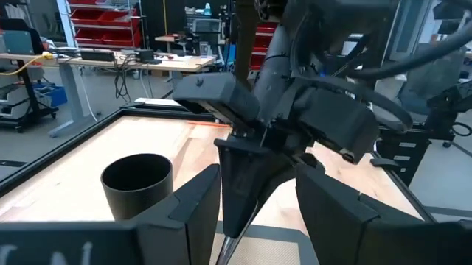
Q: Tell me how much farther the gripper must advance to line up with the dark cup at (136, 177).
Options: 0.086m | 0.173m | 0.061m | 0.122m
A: 0.173m
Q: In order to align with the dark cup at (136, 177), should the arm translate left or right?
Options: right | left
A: left
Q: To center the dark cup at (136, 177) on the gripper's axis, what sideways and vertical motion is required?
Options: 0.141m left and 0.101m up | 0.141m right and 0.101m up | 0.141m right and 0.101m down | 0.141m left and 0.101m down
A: 0.141m left and 0.101m down
